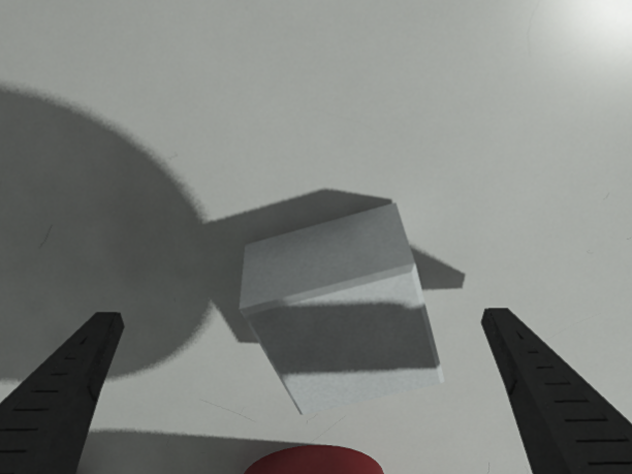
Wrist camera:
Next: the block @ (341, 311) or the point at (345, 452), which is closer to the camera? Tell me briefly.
The block @ (341, 311), it seems.
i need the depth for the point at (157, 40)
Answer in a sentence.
The point at (157, 40) sits about 8.5cm away.
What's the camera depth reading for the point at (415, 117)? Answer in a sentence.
Its depth is about 9.6cm.
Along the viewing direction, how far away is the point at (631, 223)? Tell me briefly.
Looks like 11.4cm.
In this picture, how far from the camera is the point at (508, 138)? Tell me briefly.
Looks like 9.9cm.
